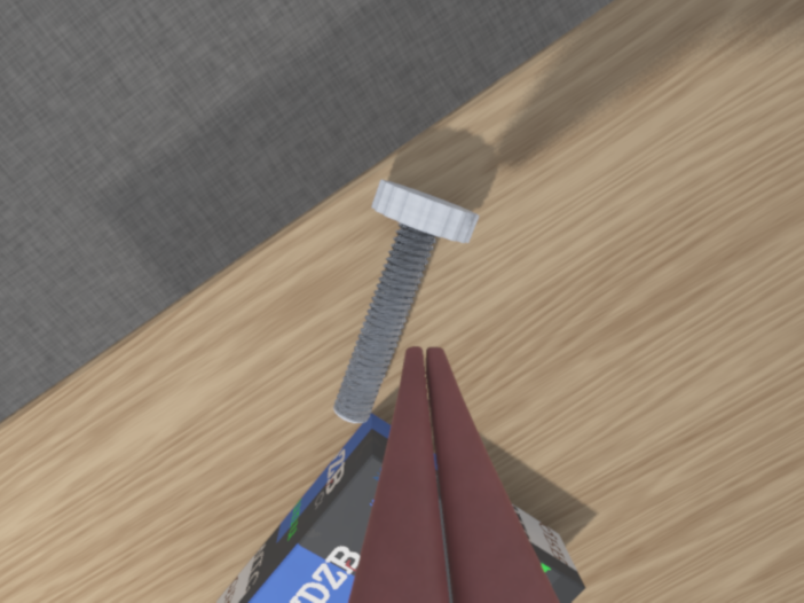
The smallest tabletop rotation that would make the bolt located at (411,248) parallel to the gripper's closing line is 71 deg.
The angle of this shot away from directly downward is 18 deg.
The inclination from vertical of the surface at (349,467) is 0 deg.
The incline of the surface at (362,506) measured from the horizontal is 0 deg.
